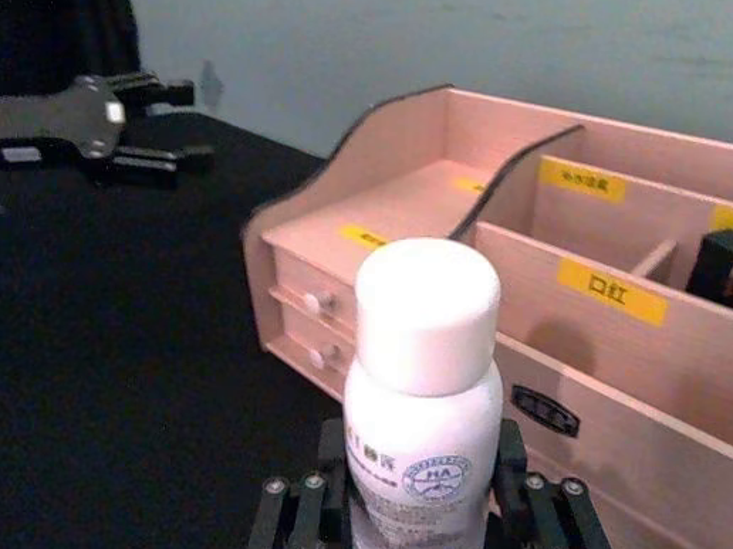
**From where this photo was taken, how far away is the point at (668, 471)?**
0.189 m

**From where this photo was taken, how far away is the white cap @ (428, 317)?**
0.111 m

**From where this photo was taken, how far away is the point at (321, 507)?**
0.131 m

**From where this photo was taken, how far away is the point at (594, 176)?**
0.289 m

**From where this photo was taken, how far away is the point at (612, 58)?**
0.388 m

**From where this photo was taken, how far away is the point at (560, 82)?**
0.424 m

